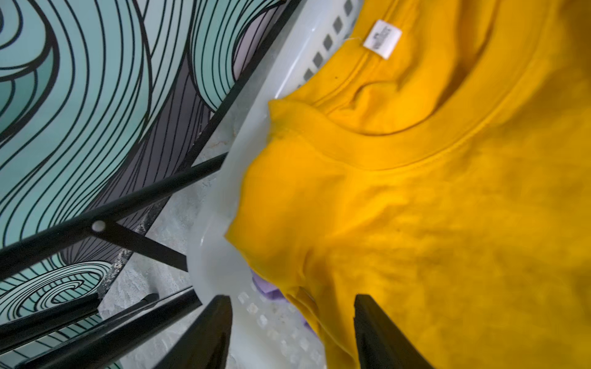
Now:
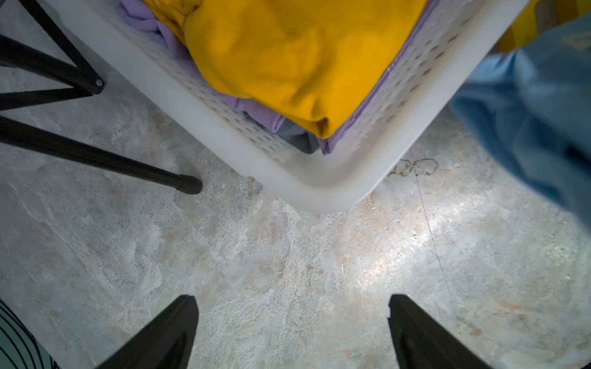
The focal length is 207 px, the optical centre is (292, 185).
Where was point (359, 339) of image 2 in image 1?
out of view
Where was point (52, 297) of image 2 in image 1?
out of view
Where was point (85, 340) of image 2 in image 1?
out of view
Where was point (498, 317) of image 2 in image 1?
out of view
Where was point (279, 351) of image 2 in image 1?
out of view
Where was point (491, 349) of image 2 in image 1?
out of view
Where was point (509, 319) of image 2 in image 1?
out of view
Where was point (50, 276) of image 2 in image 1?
out of view
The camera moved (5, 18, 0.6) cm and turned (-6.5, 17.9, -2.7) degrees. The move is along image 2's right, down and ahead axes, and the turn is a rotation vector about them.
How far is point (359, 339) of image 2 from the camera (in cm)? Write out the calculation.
In image 1: out of view, so can't triangulate
Estimated depth ~ 23.1 cm
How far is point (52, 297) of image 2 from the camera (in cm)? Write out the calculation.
In image 1: out of view, so can't triangulate
Estimated depth ~ 26.2 cm
